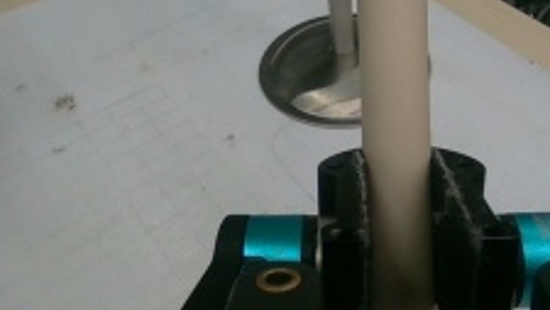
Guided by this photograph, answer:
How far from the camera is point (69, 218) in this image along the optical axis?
15.58 inches

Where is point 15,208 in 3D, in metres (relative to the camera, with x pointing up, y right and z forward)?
(-0.040, -0.186, 0.409)

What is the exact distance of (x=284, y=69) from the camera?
0.463 m

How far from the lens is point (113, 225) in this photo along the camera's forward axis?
0.385 meters

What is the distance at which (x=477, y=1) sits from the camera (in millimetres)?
507

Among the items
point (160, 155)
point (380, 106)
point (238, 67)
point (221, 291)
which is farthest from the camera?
point (238, 67)

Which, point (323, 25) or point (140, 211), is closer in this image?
point (140, 211)

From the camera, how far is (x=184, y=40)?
1.700 ft

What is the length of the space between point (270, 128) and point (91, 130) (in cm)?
14.6

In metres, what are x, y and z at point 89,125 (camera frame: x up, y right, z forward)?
(0.023, -0.150, 0.457)

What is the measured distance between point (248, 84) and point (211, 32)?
0.285 feet

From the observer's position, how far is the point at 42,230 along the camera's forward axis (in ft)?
1.285

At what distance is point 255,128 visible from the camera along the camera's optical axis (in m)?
0.428

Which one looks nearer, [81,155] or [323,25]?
[81,155]

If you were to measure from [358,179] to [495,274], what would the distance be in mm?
30

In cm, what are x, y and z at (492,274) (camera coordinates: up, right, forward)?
(-1.7, 3.1, 7.2)

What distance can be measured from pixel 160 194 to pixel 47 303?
0.101 meters

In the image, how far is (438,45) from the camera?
46.6 centimetres

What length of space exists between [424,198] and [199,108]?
0.366 m

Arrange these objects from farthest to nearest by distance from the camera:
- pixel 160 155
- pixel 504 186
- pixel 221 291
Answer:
pixel 160 155, pixel 504 186, pixel 221 291

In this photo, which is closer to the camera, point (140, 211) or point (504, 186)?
point (504, 186)

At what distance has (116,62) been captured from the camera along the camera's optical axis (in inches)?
20.02

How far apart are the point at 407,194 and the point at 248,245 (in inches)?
1.36
